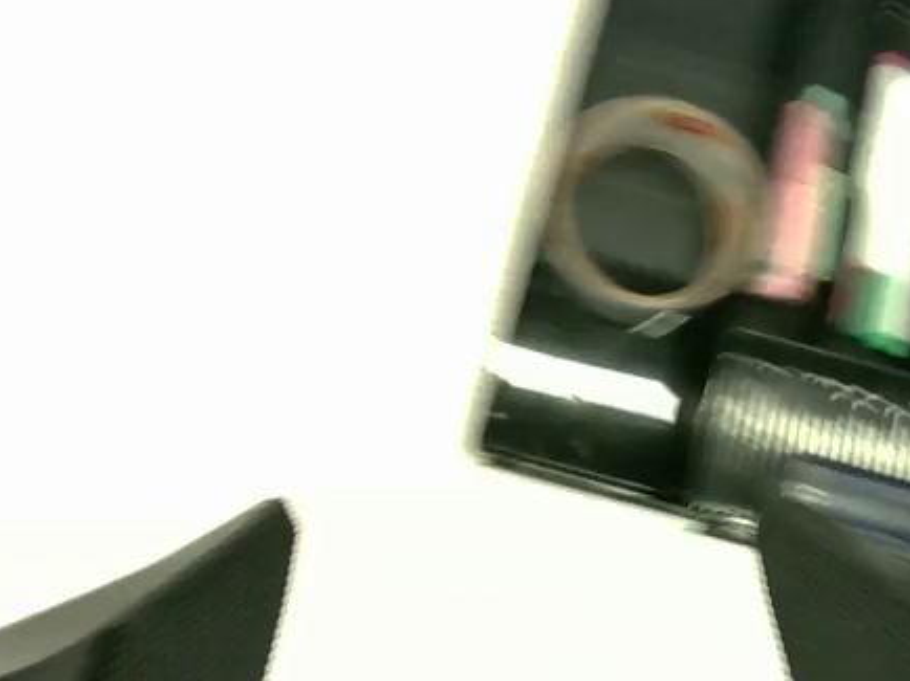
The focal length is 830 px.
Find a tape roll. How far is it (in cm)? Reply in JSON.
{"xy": [705, 145], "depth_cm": 33.4}
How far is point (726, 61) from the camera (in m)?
0.366
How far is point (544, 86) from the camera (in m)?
0.365
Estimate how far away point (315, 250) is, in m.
0.360
